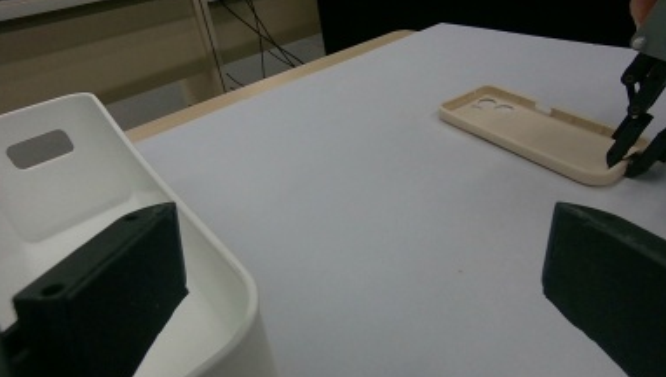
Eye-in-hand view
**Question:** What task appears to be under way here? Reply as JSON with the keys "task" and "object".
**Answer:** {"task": "picking up or handling an item with a gripper", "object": "phone case"}

**Question:** Can you tell me whether the spot at pixel [243, 119] or the spot at pixel [373, 56] is closer to the camera? Answer in JSON.
**Answer:** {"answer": "spot at pixel [243, 119]"}

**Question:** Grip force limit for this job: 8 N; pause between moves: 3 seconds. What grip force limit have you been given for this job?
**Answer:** 8 N

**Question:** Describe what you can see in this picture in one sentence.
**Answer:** A white container and a beige phone case are on a pale tabletop, with a dark gripper touching one end of the case and two dark gripper fingers in the foreground.

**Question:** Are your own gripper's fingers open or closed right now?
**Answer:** They are open, with a wide gap between them.

